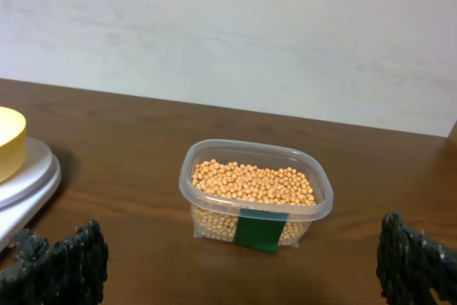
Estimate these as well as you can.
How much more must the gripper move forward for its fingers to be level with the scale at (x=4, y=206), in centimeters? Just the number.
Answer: 14.5
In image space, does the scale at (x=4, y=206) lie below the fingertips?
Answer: no
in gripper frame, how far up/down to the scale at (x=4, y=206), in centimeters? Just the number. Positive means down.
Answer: 8.7
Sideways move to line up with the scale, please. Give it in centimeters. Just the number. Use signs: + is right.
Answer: -22.6
